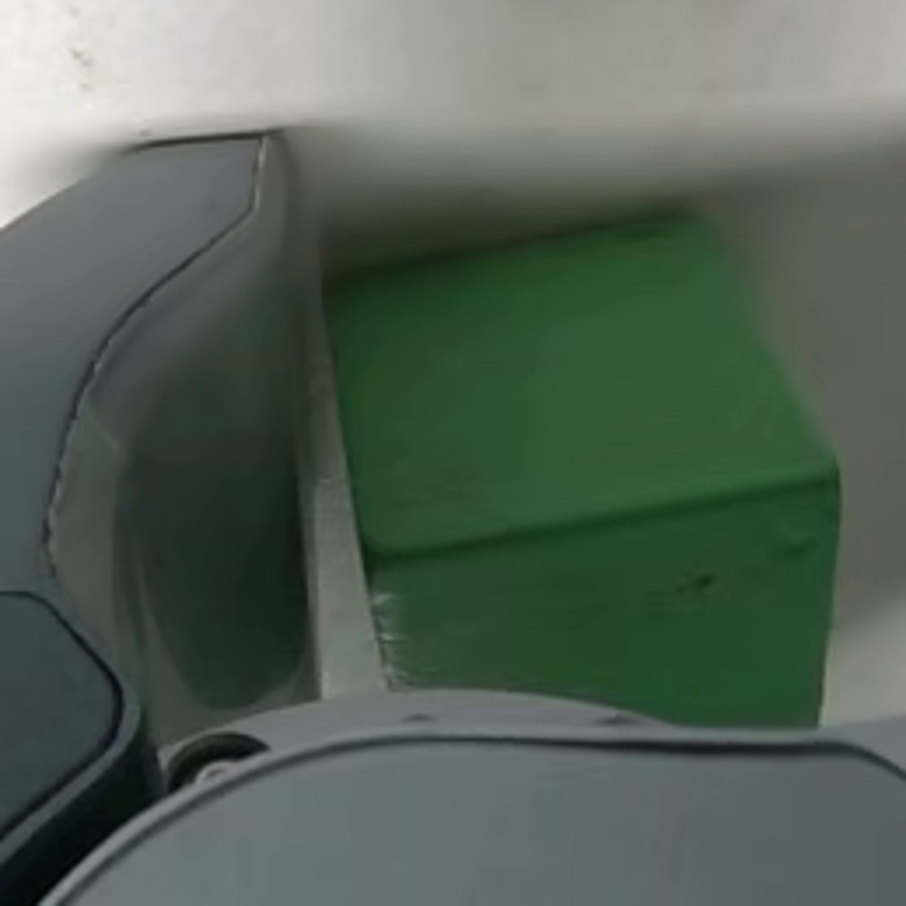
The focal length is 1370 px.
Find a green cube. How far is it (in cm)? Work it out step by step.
Position in the image: (575, 456)
Edge pixels: (359, 525), (829, 454)
Apparent span = √((829 - 359)² + (525 - 454)²) = 475 px
Physical span ≈ 4.0 cm
Distance from the camera = focal length · physical span / apparent span = 1370 · 4.0 / 475 = 11.5 cm
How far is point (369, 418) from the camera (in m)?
0.127
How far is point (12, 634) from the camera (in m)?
0.073
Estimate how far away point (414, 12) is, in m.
0.128
